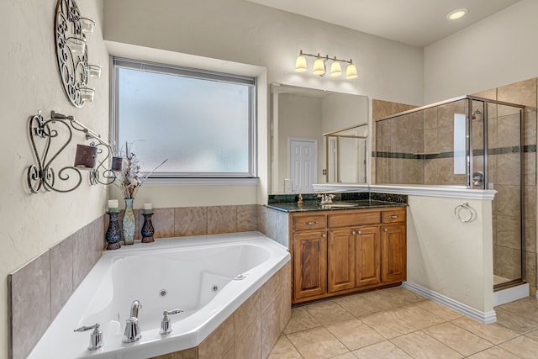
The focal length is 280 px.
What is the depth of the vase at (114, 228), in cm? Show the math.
Edges: (113, 212), (113, 249)
Physical size: about 29.6 cm
Apparent size = 249 - 212 = 37 px
Distance from the camera = focal length * physical size / apparent size = 280 * 29.6 / 37 = 224.0 cm
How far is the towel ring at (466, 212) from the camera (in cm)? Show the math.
Edges: (453, 212), (476, 212)
Physical size: about 18.3 cm
Apparent size = 476 - 453 = 23 px
Distance from the camera = focal length * physical size / apparent size = 280 * 18.3 / 23 = 222.8 cm
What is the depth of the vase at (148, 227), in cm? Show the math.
Edges: (147, 213), (147, 243)
Physical size: about 25.6 cm
Apparent size = 243 - 213 = 30 px
Distance from the camera = focal length * physical size / apparent size = 280 * 25.6 / 30 = 238.9 cm
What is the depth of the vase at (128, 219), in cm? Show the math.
Edges: (129, 198), (128, 244)
Physical size: about 38.0 cm
Apparent size = sqrt((129 - 128)^2 + (244 - 198)^2) = 46 px
Distance from the camera = focal length * physical size / apparent size = 280 * 38.0 / 46 = 231.3 cm
